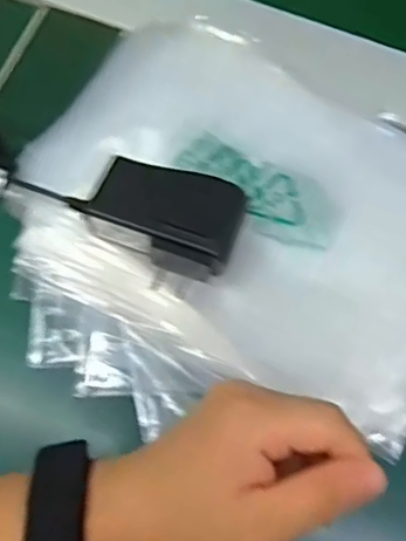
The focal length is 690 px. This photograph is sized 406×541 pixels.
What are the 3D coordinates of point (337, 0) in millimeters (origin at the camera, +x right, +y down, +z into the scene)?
(88, -177, 448)

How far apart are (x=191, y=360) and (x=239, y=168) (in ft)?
0.345

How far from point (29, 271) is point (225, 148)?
123 mm

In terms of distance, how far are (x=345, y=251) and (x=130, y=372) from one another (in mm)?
126

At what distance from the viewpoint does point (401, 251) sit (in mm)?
342

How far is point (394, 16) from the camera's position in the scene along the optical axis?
449 millimetres

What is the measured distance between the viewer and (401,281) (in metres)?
0.336

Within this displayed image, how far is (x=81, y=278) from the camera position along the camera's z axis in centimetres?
36.5

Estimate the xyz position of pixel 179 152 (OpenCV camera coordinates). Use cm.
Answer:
(-1.2, -6.4, 37.4)

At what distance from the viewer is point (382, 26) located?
1.485 feet

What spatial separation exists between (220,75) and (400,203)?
0.132 meters

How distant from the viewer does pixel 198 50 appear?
0.414 metres

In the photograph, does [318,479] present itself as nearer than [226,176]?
Yes

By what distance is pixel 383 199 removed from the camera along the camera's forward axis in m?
0.355

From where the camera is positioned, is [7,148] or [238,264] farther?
[7,148]

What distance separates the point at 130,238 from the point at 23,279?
2.81 inches

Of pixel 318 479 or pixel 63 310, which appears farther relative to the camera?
pixel 63 310

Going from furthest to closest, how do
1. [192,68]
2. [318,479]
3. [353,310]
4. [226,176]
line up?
[192,68]
[226,176]
[353,310]
[318,479]

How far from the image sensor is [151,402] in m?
0.345

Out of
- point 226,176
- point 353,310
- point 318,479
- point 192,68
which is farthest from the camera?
point 192,68

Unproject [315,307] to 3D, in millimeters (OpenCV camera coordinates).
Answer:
(55, 18, 334)

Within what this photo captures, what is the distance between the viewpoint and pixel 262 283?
339mm
